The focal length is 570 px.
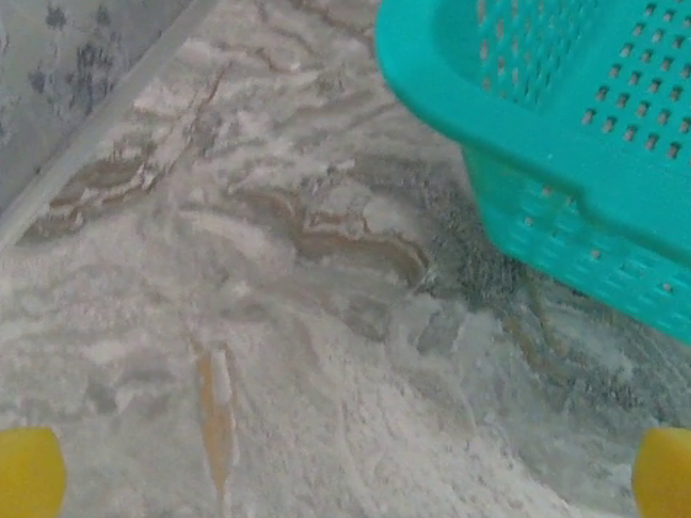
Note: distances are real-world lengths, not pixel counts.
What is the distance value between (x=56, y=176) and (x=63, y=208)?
0.061 ft

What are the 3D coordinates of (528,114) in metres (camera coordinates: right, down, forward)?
(0.037, -0.030, 0.116)

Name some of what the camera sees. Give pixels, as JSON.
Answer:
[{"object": "teal basket", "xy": [521, 175]}]

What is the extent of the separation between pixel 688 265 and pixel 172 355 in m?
0.17

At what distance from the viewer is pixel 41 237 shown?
233 millimetres

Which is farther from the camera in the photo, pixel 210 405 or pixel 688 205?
pixel 210 405

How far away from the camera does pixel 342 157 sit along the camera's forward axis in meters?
0.24

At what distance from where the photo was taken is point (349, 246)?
224 mm

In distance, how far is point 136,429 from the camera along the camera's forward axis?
19.6 centimetres

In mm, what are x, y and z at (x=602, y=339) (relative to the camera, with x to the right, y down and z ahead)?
(91, 28, 202)

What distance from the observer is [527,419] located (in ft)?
0.63

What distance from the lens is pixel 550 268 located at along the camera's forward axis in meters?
0.20

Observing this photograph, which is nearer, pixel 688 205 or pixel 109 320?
pixel 688 205

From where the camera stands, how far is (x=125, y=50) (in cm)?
32.9

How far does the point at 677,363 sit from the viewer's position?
197mm

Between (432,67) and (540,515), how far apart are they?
0.14 meters

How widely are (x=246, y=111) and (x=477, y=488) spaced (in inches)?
7.15

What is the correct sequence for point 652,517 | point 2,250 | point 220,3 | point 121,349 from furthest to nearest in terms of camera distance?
point 220,3 > point 2,250 > point 121,349 > point 652,517
